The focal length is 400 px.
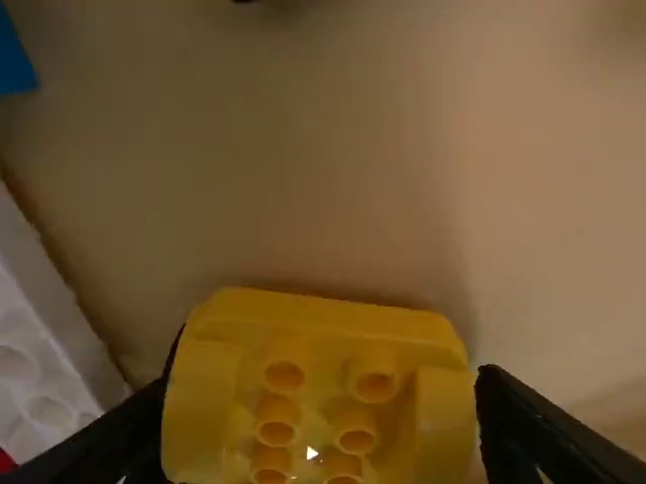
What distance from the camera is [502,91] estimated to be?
6.9 centimetres

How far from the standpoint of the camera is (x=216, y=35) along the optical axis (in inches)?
2.56

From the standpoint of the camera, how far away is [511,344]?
0.325ft

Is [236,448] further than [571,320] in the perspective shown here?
No

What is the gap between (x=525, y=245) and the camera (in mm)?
85

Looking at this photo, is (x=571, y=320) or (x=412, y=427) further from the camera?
(x=571, y=320)

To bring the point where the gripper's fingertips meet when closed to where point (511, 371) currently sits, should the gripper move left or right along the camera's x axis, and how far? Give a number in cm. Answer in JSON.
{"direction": "right", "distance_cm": 4.7}

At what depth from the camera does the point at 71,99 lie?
0.231 feet

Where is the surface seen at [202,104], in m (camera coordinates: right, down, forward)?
(-0.023, -0.026, 0.071)

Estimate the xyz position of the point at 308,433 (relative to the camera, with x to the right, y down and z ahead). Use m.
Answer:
(-0.004, 0.035, 0.074)

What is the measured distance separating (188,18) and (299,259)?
4.9 centimetres

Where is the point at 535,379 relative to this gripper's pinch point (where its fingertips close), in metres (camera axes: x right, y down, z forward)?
(0.055, 0.002, 0.011)

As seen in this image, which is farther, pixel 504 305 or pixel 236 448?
pixel 504 305

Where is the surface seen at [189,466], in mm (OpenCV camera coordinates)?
(-25, 39, 68)

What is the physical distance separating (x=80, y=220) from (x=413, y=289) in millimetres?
74

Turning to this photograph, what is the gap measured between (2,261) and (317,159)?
0.203ft

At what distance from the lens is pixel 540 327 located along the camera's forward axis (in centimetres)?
9.6

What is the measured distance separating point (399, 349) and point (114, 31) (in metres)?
0.073

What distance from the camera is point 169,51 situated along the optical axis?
0.218ft

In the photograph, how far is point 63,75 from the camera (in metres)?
0.068

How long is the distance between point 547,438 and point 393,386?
0.082 ft

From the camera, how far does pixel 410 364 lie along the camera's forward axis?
2.78 inches

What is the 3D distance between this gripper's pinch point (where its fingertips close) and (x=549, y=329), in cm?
5.5

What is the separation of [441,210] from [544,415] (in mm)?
41
